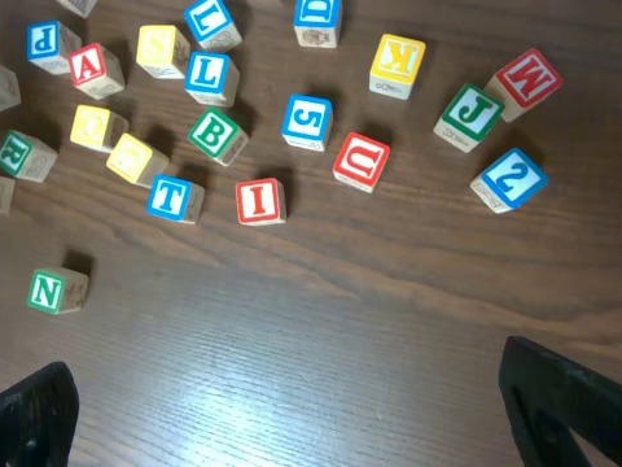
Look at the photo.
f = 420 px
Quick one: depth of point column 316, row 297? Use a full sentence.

Relative to the camera, point column 316, row 297 sits at a depth of 31.7 cm.

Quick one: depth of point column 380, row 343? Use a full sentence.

Relative to the camera, point column 380, row 343 sits at a depth of 31.0 cm.

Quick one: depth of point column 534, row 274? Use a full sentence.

Relative to the camera, point column 534, row 274 sits at a depth of 30.2 cm.

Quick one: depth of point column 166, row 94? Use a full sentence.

Relative to the camera, point column 166, row 94 sits at a depth of 33.8 cm.

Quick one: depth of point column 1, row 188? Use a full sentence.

Relative to the camera, point column 1, row 188 sits at a depth of 33.8 cm.

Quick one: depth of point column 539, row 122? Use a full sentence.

Relative to the camera, point column 539, row 122 sits at a depth of 30.7 cm.

